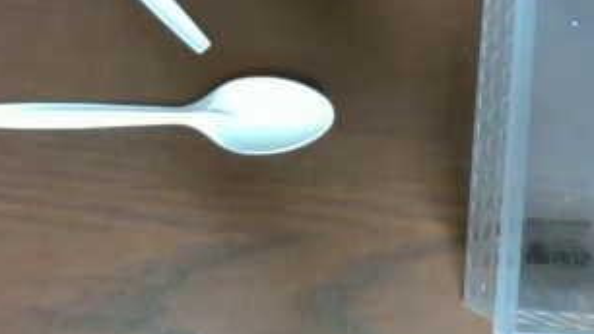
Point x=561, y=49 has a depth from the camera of 33 cm.
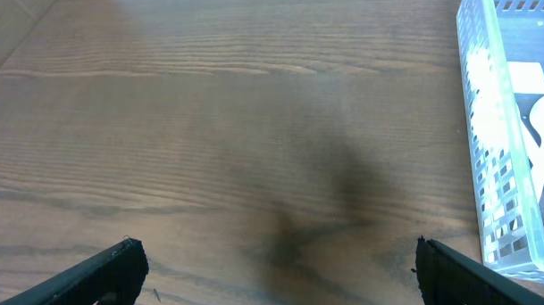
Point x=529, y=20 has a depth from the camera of 34 cm.
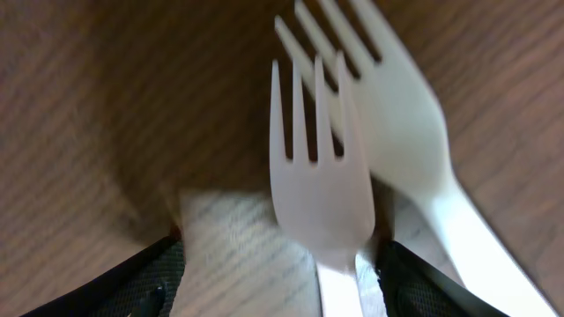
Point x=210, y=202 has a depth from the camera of 9 cm.
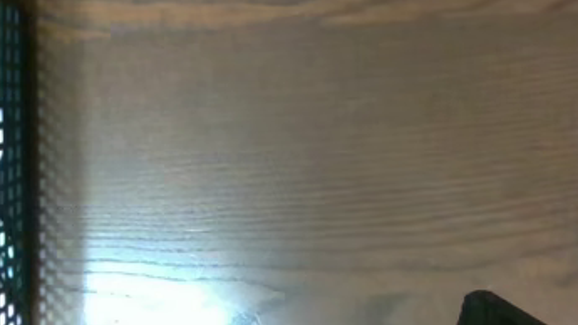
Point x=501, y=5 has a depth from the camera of 36 cm.
